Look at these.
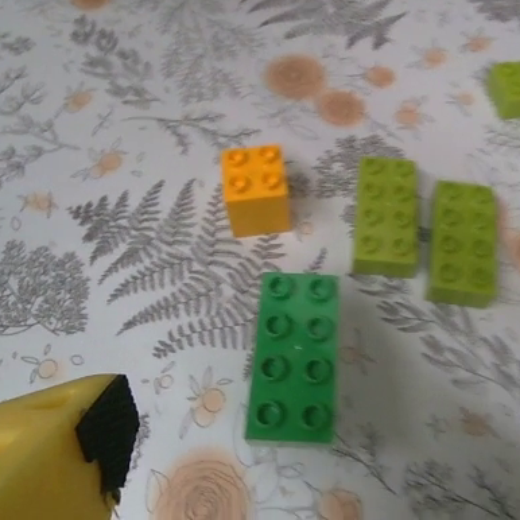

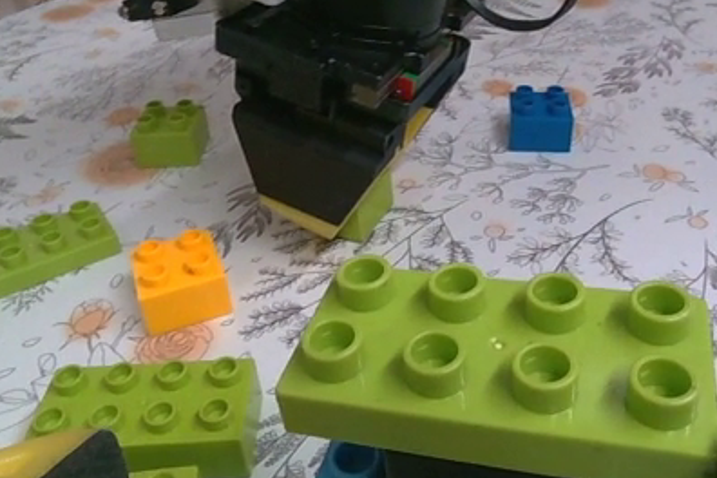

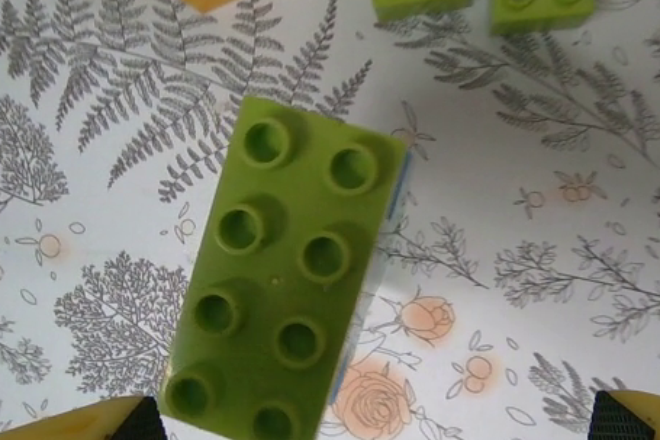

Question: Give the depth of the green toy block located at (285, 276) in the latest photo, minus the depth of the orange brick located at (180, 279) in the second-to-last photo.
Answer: -6.1 inches

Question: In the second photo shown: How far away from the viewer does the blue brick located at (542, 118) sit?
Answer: approximately 13.9 inches

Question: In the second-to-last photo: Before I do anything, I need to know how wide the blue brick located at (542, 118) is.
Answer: approximately 1.3 inches

